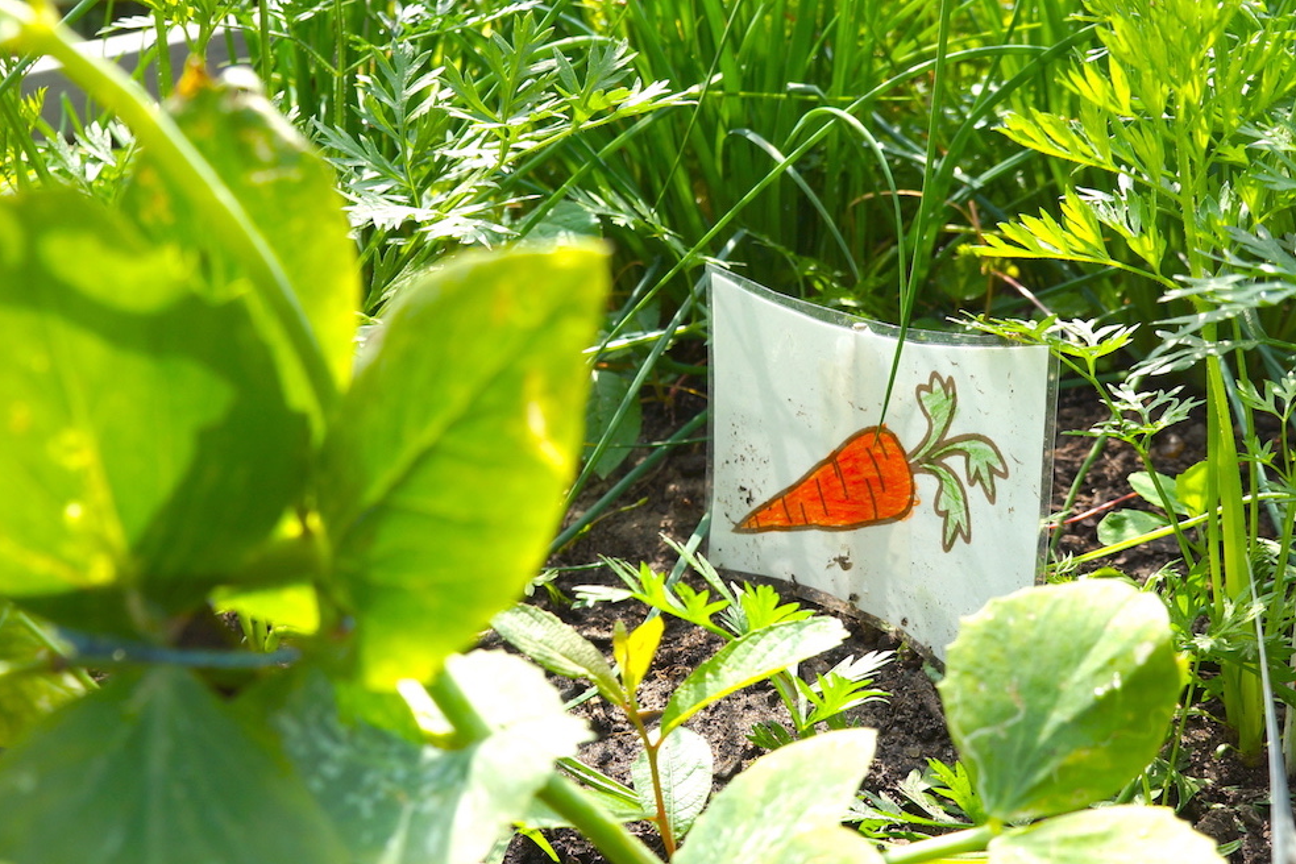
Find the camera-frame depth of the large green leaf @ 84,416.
20.6 cm
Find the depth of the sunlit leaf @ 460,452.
21.1 cm
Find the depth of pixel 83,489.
20.9 cm
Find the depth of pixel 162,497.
21.4 cm
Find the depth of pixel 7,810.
20.5 cm
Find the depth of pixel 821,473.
53.1 cm
